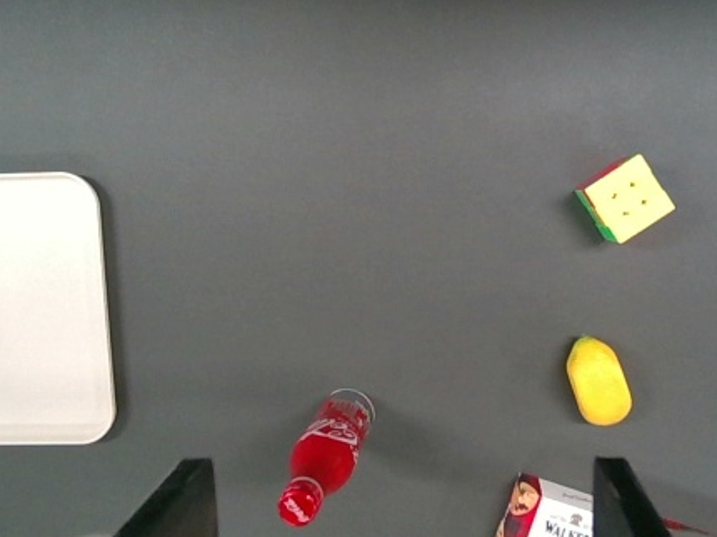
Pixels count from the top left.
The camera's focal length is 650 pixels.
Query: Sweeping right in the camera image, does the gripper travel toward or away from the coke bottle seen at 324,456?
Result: Away from
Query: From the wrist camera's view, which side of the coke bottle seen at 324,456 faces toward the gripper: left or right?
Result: Right
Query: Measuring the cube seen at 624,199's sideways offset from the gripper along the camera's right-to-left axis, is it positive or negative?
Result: Negative
